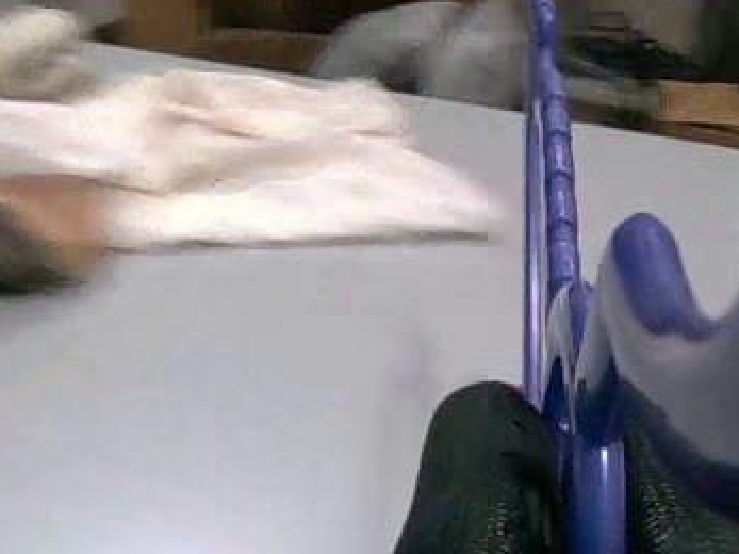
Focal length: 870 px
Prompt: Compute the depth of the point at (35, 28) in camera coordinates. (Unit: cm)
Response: 60.4 centimetres

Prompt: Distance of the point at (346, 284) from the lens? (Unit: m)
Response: 0.468 metres

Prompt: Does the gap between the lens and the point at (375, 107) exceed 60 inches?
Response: no

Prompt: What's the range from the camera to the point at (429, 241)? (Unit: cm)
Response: 51.8 centimetres

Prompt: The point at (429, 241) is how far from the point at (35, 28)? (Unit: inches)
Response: 11.7 inches

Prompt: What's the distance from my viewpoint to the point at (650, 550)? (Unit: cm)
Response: 6.2 centimetres

